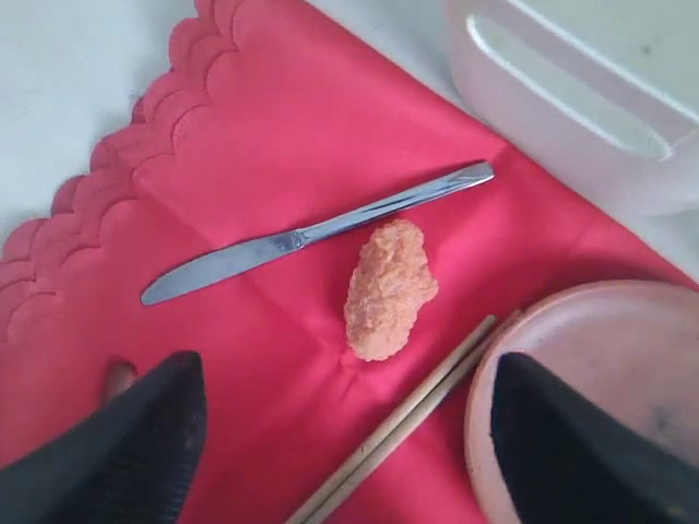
(1) Pushing it away from the image centre, which direction does the plate at (x=619, y=341) go: left or right?
Solution: right
(2) Would lifting the plate at (x=619, y=341) straight up in the picture leave it on the left side of the image?
Solution: no
